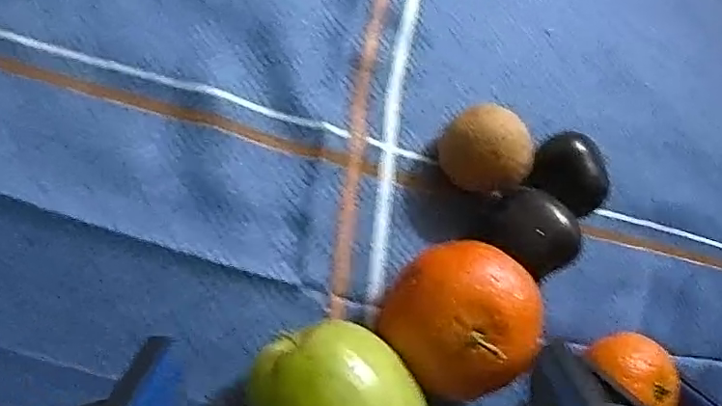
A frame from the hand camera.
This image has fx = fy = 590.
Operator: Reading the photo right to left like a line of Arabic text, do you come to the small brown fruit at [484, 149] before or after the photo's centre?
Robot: before
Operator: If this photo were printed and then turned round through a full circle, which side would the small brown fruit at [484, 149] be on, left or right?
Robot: right
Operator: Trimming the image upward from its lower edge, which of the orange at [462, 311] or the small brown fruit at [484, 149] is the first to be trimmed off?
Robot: the orange
